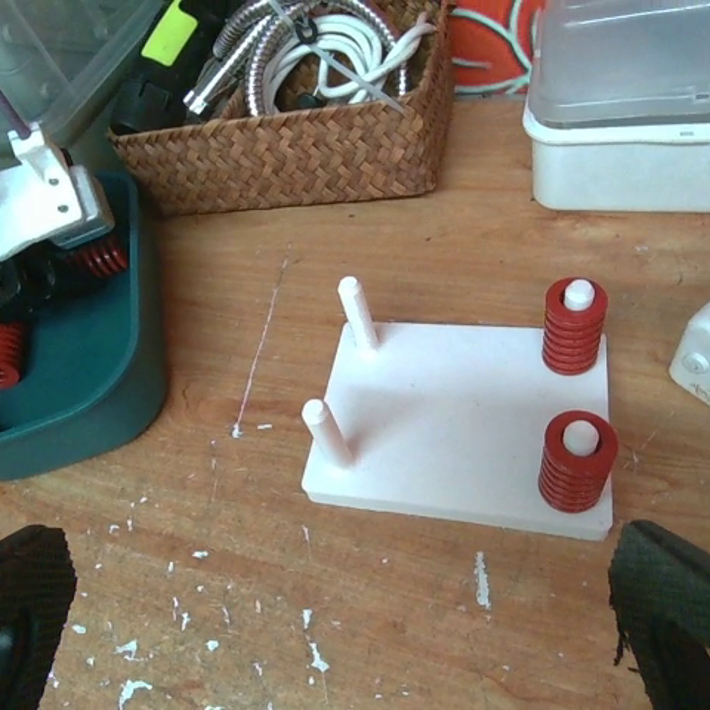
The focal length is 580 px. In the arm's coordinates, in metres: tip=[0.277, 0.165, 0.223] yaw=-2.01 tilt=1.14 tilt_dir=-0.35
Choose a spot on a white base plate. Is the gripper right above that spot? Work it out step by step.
White base plate: pixel (444, 414)
Spot straight below the gripper: (440, 706)
Gap right in the picture ≈ 0.018 m
Gap up in the picture ≈ 0.140 m
Picture right, in the arm's axes = (cos(yaw), sin(yaw)) = (cos(-2.01), sin(-2.01)) = (-0.425, -0.905)
Picture up, in the arm's axes = (-sin(yaw), cos(yaw)) = (0.905, -0.425)
Move = gap right · picture right + gap up · picture up = 0.018 · (-0.425, -0.905) + 0.140 · (0.905, -0.425) = (0.119, -0.076) m
Goal = tip + move = (0.277, 0.165) + (0.119, -0.076) = (0.396, 0.089) m
Length of the move = √(0.119² + (-0.076)²) = 0.141 m
Lined up (within 0.02 m)? 0.141 ≥ 0.02, so no
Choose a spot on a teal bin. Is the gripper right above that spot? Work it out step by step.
Teal bin: pixel (55, 417)
Spot straight below the gripper: (440, 706)
Gap right in the picture ≈ -0.195 m
Gap up in the picture ≈ 0.135 m
Picture right, in the arm's axes = (cos(yaw), sin(yaw)) = (cos(-2.01), sin(-2.01)) = (-0.425, -0.905)
Picture up, in the arm's axes = (-sin(yaw), cos(yaw)) = (0.905, -0.425)
Move = gap right · picture right + gap up · picture up = -0.195 · (-0.425, -0.905) + 0.135 · (0.905, -0.425) = (0.205, 0.119) m
Goal = tip + move = (0.277, 0.165) + (0.205, 0.119) = (0.482, 0.284) m
Length of the move = √(0.205² + 0.119²) = 0.237 m
Lined up (within 0.02 m)? 0.237 ≥ 0.02, so no
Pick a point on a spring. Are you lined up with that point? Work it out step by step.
Spring: pixel (0, 369)
Spot straight below the gripper: (440, 706)
Gap right in the picture ≈ -0.296 m
Gap up in the picture ≈ 0.213 m
Picture right, in the arm's axes = (cos(yaw), sin(yaw)) = (cos(-2.01), sin(-2.01)) = (-0.425, -0.905)
Picture up, in the arm's axes = (-sin(yaw), cos(yaw)) = (0.905, -0.425)
Move = gap right · picture right + gap up · picture up = -0.296 · (-0.425, -0.905) + 0.213 · (0.905, -0.425) = (0.319, 0.177) m
Goal = tip + move = (0.277, 0.165) + (0.319, 0.177) = (0.596, 0.342) m
Length of the move = √(0.319² + 0.177²) = 0.365 m
Lined up (within 0.02 m)? 0.365 ≥ 0.02, so no
